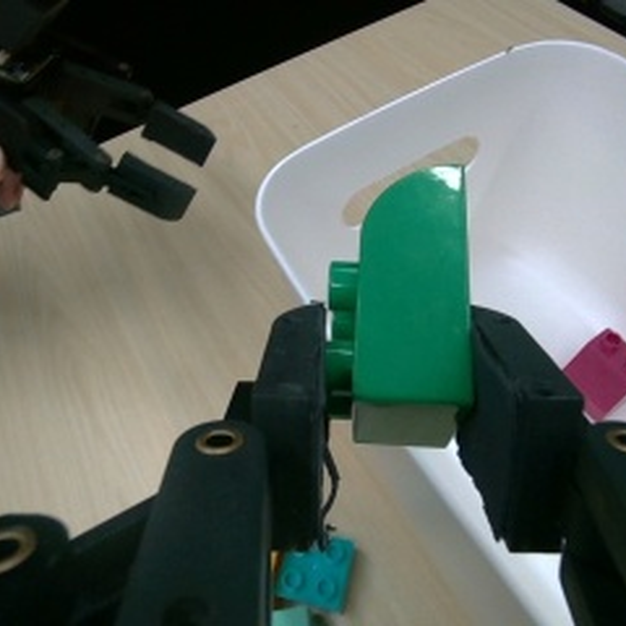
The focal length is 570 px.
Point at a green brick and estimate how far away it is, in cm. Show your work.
Position in the image: (416, 285)
Endpoints: (330, 310), (471, 305)
Size in pixels = √((471 − 330)² + (310 − 305)²) = 141 px
Actual size ≈ 2.4 cm
Distance = focal length × actual size / size in pixels = 570 × 2.4 / 141 = 9.7 cm
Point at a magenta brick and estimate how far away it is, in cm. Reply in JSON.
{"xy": [609, 369], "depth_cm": 29.2}
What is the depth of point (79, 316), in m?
0.39
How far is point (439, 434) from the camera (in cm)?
9.6
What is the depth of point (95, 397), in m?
0.35
